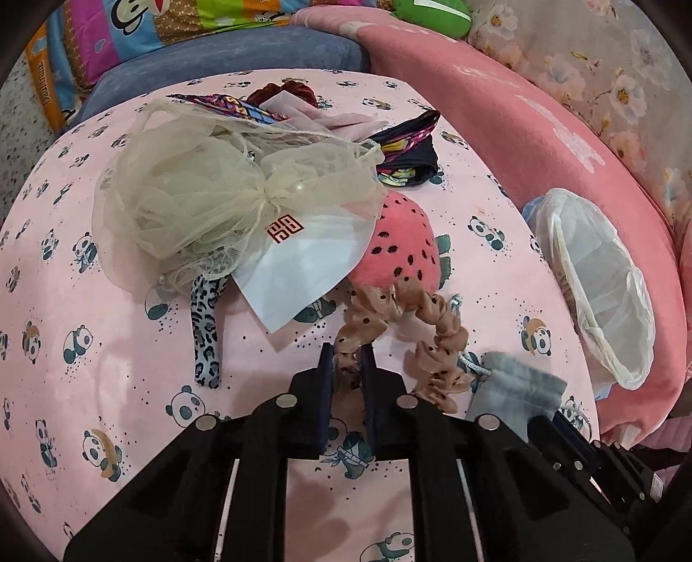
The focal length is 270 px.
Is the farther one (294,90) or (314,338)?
(294,90)

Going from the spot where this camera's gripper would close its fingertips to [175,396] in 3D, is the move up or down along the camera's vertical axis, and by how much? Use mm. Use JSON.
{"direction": "down", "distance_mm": 23}

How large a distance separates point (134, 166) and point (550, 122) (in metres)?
0.593

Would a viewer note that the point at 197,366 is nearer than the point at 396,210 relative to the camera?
Yes

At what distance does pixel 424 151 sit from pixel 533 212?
0.168 metres

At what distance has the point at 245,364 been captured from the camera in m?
0.120

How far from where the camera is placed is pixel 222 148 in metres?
0.112

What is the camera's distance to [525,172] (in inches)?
13.55

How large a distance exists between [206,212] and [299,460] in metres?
0.119

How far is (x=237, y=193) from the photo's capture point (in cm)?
10.1

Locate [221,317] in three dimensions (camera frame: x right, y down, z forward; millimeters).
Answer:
(-66, 19, 128)

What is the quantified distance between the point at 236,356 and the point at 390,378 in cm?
7.6

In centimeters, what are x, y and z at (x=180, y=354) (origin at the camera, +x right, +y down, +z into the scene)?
(-8.7, 3.8, 11.5)

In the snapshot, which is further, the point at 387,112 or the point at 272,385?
the point at 387,112

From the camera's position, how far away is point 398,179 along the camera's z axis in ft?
0.623

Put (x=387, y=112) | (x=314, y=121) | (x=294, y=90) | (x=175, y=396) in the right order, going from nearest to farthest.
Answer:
(x=175, y=396)
(x=314, y=121)
(x=294, y=90)
(x=387, y=112)

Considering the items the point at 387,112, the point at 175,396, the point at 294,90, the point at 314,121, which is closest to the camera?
the point at 175,396

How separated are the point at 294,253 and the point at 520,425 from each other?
0.163m

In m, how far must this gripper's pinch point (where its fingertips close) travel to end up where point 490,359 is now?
0.088

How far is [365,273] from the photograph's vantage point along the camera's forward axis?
119mm

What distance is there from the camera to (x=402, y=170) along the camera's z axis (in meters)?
0.185

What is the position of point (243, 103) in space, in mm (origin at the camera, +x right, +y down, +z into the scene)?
(-67, -114, 134)

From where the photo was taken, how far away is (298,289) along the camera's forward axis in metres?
0.108

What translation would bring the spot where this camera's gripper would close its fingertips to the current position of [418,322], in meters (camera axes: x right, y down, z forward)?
(0.040, -0.011, 0.014)

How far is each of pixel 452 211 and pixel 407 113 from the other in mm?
169

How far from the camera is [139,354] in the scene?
0.109 metres

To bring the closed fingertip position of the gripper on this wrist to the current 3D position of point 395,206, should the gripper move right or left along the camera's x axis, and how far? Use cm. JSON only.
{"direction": "right", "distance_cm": 2.6}
